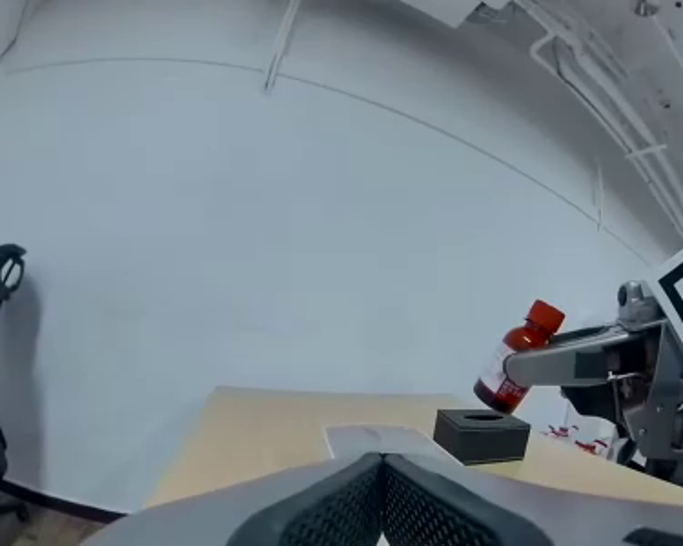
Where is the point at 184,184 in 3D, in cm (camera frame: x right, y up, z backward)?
(-60.8, 35.3, -102.0)

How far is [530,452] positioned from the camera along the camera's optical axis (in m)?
0.501

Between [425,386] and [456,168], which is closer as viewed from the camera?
[425,386]

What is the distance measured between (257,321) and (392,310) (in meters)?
0.559

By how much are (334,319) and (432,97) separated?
4.276 ft

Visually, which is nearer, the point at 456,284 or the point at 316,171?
the point at 316,171

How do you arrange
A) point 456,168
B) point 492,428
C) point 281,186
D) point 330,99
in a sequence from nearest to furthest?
1. point 492,428
2. point 281,186
3. point 330,99
4. point 456,168

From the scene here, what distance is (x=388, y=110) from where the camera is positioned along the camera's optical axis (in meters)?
1.286

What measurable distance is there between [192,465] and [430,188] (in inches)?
53.64

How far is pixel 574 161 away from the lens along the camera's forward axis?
5.626 feet

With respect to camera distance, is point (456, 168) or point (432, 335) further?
point (456, 168)

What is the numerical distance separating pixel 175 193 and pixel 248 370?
733 mm

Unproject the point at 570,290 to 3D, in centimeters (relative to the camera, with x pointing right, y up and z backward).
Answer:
(158.6, -6.8, -152.9)

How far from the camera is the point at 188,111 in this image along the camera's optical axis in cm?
105.2

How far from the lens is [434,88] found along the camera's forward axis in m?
1.386

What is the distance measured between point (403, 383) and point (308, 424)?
2.020 ft

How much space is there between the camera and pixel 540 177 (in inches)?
60.84

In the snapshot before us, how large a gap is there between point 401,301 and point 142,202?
1.125m

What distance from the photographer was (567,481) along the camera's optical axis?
34.8 centimetres

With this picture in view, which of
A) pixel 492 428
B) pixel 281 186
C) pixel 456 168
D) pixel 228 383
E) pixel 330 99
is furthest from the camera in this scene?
pixel 456 168

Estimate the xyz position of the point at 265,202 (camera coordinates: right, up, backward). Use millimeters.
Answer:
(-301, 279, -1089)

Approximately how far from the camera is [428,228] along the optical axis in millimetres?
1262

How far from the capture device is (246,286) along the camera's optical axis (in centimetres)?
103.3
